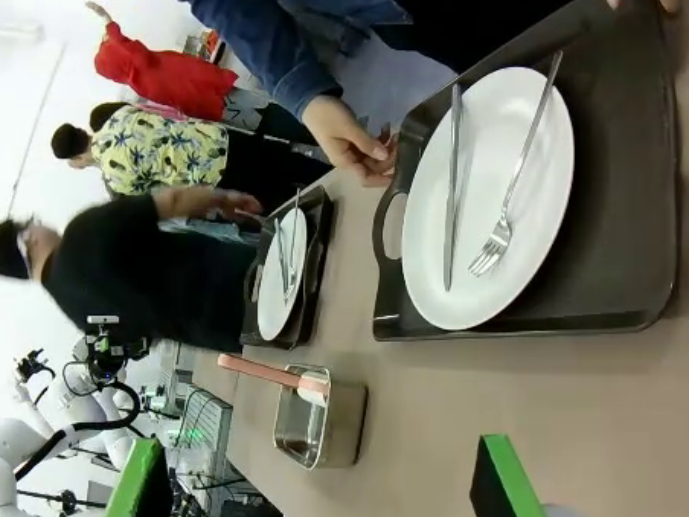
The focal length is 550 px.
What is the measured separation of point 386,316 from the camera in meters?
0.657

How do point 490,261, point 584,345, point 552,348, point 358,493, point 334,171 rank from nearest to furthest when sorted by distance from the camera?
point 584,345
point 552,348
point 490,261
point 358,493
point 334,171

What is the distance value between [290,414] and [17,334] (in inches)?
157.51

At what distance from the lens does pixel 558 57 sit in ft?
1.520

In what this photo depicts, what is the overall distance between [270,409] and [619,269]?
755 mm

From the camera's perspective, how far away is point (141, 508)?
0.367 ft

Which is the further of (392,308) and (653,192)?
(392,308)

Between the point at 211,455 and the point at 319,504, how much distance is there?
4.812 ft

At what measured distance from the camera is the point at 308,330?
88.6cm

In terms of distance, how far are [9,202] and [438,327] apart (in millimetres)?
4395

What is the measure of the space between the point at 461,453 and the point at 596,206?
0.244m

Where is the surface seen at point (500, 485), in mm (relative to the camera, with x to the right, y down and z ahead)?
(37, 52, 118)

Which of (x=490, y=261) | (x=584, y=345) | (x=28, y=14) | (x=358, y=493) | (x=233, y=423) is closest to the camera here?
(x=584, y=345)

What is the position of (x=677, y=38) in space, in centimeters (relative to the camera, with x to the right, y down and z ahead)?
(25.1, -17.1, 34.5)

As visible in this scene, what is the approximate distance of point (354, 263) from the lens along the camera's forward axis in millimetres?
793

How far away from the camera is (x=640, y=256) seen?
34.6 cm

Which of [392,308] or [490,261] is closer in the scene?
[490,261]

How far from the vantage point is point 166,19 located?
420.3 cm

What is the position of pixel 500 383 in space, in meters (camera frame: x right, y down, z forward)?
(0.133, 0.104, 0.448)

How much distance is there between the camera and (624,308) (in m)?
0.349

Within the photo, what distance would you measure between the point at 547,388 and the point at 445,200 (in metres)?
0.249

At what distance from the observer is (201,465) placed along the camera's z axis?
200.5 centimetres

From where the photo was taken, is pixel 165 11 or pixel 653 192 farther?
pixel 165 11
